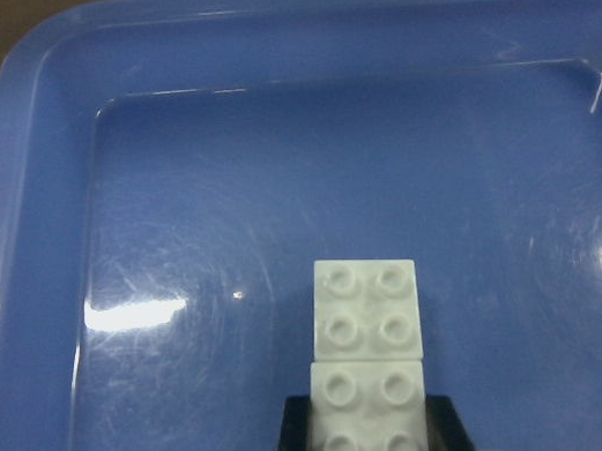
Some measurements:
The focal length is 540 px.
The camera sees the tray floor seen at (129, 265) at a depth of 19.3 cm.
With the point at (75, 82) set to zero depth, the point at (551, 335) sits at -3.9 cm.
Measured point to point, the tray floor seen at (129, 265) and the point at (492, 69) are 17.2 cm apart.
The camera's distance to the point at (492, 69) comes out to 23.5 cm.
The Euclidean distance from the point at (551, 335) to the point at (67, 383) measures 15.9 cm.
